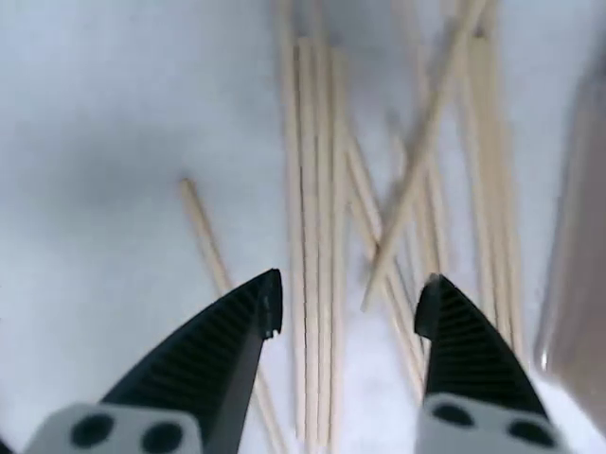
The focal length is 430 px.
Prompt: Is pixel (x=326, y=57) out past 7 centimeters from the camera?
(A) No (B) Yes
Response: (B)

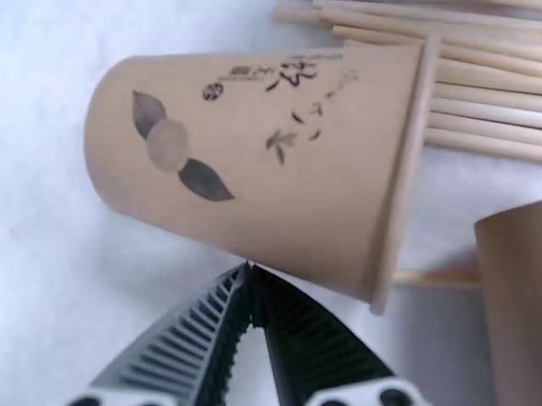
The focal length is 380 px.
Prompt: Is pixel (x=466, y=35) out past 7 centimeters from the camera?
(A) Yes (B) No
Response: (A)

